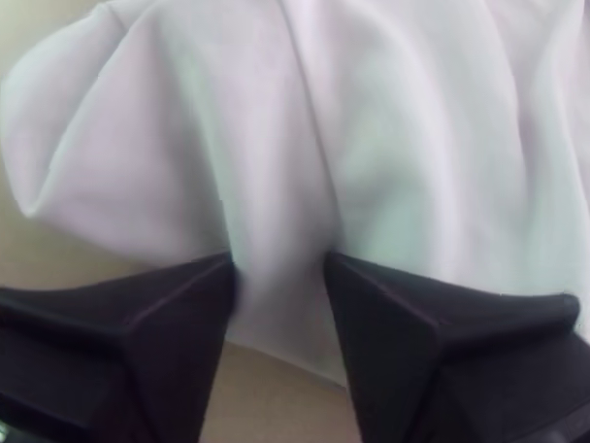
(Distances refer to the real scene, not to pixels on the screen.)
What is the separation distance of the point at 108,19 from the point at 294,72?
0.298ft

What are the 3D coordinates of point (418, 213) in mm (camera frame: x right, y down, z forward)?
(42, -2, 109)

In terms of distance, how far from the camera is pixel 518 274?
0.410 feet

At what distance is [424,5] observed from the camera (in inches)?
4.48

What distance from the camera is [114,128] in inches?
4.18

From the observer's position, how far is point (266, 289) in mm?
111

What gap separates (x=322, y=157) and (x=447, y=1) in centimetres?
9.6

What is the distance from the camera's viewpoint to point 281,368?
0.124 meters

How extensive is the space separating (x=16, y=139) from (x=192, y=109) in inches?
3.50

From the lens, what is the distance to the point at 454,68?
0.117 m

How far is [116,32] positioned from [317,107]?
9.4 cm

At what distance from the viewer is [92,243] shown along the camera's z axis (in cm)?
11.4

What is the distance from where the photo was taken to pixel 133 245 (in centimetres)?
11.5

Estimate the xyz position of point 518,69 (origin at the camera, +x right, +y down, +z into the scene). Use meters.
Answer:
(0.115, -0.072, 0.128)

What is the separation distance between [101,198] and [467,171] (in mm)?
141

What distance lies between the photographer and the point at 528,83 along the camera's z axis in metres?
0.126

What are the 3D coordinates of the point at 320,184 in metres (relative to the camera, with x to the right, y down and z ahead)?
(0.009, -0.012, 0.111)
